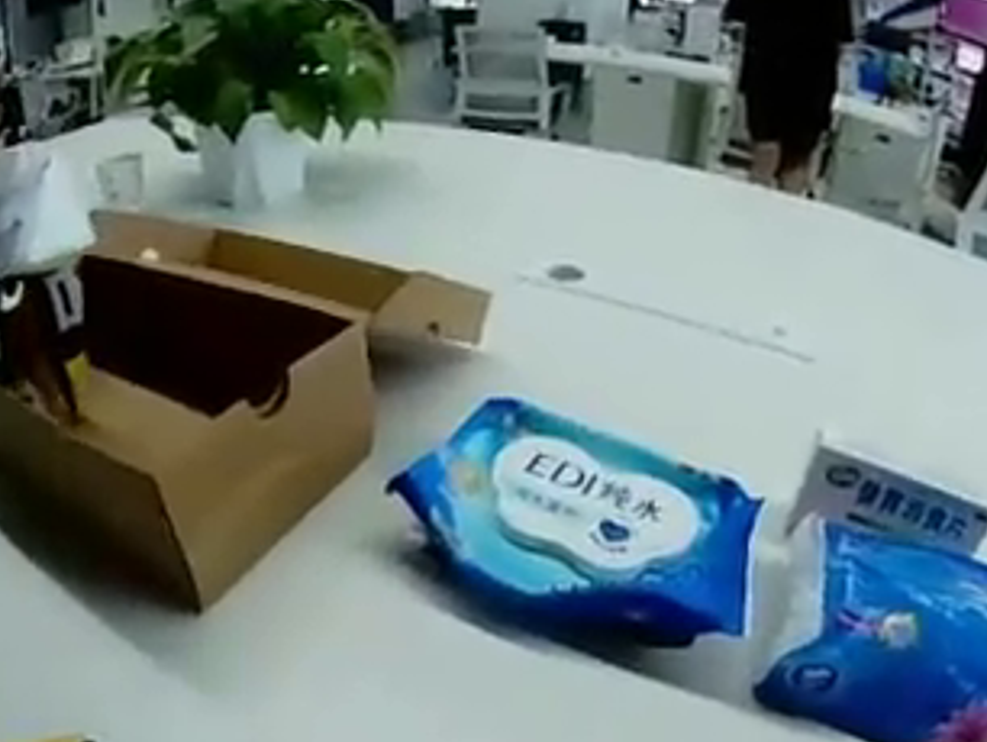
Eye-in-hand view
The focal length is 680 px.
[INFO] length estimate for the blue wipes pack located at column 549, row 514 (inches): 6.7
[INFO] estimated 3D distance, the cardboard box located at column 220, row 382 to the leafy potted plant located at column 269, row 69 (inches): 18.8
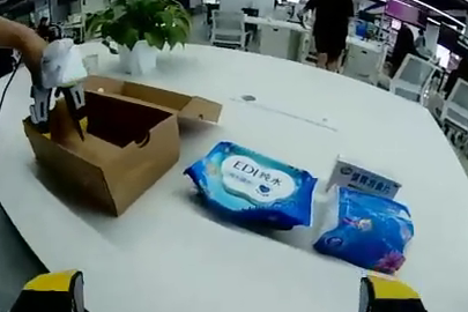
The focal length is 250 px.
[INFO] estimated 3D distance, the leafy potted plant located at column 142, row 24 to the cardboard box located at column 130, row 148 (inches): 23.8
